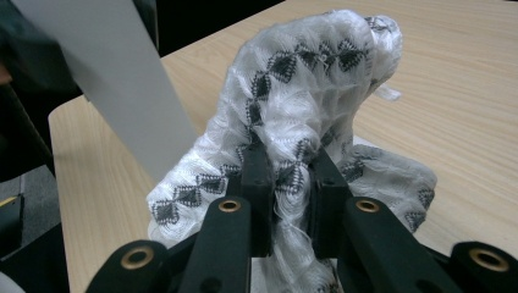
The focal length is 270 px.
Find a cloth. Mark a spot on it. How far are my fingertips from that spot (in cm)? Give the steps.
Where the fingertips would meet: at (279, 161), depth: about 11.2 cm
Cloth: at (319, 60), depth: about 8.3 cm
Ahead = object depth - fingertip depth = 8.3 - 11.2 = -2.9 cm
Right of the fingertips: about 1.0 cm
Down from the fingertips: about -3.4 cm
Distance = sqrt(ahead^2 + right^2 + down^2) = sqrt((-2.9)^2 + 1.0^2 + (-3.4)^2) = 4.6 cm
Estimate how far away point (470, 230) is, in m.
0.17
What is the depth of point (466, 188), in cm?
18.6
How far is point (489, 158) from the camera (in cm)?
19.9
